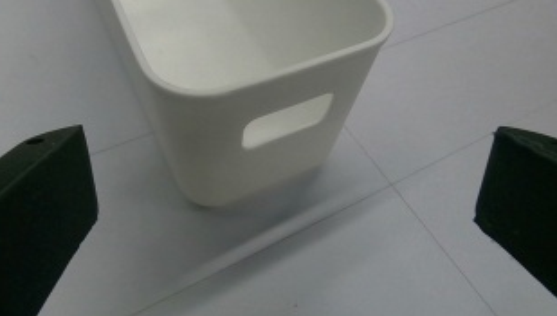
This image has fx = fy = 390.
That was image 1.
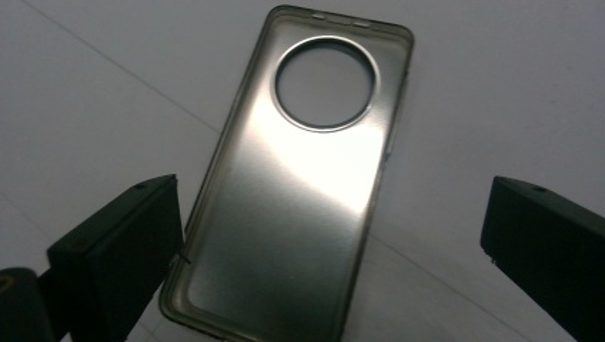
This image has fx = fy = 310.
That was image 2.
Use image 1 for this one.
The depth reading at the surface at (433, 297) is 18.9 cm.
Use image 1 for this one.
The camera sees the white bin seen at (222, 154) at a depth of 15.8 cm.
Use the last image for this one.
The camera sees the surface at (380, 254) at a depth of 14.0 cm.
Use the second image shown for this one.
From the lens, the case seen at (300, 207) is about 14.9 cm away.
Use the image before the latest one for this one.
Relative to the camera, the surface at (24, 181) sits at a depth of 6.5 cm.
